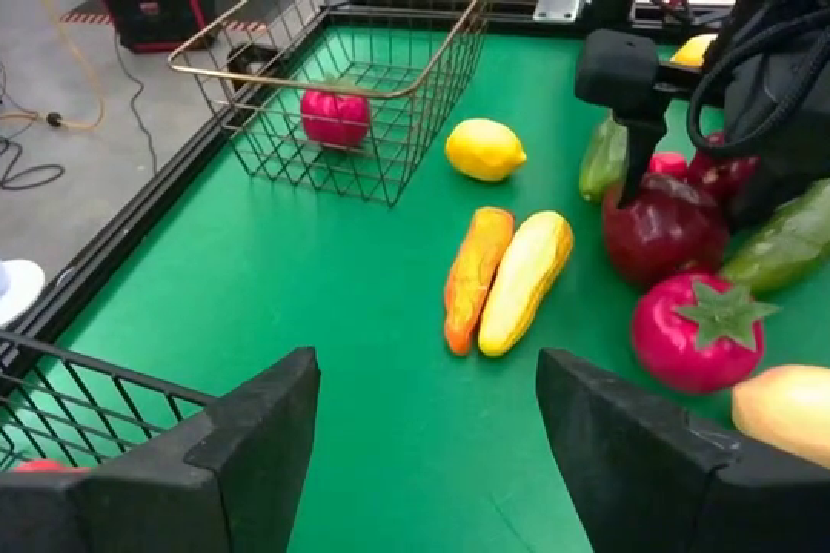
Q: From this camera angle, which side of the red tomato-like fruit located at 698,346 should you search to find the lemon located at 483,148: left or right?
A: left
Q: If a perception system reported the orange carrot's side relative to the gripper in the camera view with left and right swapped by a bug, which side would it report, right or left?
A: left
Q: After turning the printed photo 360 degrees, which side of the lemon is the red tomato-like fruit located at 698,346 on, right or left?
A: right
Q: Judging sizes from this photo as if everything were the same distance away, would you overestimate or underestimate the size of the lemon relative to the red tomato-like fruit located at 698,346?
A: underestimate
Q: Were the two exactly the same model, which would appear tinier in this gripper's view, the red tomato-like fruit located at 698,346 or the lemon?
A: the lemon
